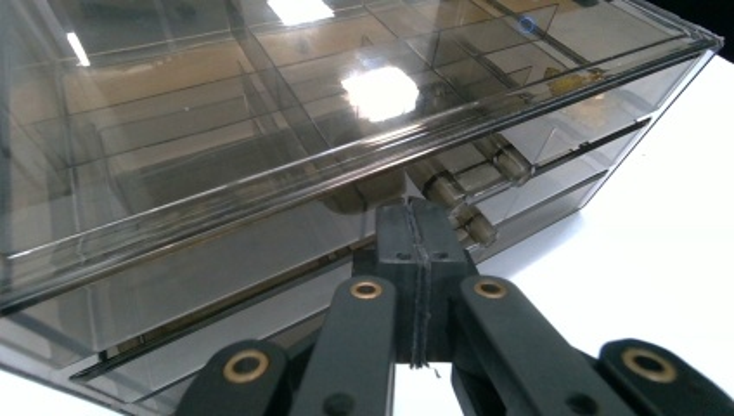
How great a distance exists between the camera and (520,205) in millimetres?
161

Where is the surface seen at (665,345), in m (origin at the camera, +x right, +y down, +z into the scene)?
(0.141, 0.065, 0.176)

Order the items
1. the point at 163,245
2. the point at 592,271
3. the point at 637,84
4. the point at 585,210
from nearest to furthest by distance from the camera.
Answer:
the point at 163,245 < the point at 637,84 < the point at 592,271 < the point at 585,210

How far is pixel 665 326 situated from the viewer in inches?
7.15

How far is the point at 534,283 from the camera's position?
190 mm

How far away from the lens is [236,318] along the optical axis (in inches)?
4.18

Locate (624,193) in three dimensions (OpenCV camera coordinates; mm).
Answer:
(160, -9, 233)

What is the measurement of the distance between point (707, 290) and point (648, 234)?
37mm

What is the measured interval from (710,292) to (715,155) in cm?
12.4

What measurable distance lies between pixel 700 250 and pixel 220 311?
0.830ft

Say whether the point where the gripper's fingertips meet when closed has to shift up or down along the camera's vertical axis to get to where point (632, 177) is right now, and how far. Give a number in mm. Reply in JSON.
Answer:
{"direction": "up", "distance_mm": 27}

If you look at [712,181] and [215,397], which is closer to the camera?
[215,397]

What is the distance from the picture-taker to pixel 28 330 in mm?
69

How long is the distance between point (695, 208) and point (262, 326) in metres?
0.263

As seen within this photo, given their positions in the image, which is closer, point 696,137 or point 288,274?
point 288,274

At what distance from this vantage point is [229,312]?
0.102 meters

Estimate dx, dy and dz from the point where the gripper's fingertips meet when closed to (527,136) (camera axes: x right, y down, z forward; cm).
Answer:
(4.0, -3.0, 0.3)

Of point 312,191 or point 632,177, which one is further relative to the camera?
point 632,177

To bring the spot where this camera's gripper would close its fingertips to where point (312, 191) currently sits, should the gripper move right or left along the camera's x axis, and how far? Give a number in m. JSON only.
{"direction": "left", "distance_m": 0.022}

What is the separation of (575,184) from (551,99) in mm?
86

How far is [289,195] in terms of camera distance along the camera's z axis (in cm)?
8.4

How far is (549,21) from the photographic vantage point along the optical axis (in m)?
0.186

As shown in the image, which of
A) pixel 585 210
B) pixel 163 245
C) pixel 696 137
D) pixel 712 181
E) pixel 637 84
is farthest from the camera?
pixel 696 137

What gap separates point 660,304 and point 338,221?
7.31 inches

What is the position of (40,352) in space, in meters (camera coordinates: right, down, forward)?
(-0.065, 0.029, 0.075)

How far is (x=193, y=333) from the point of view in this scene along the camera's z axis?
0.100 m

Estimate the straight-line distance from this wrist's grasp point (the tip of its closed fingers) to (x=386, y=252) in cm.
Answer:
3.2
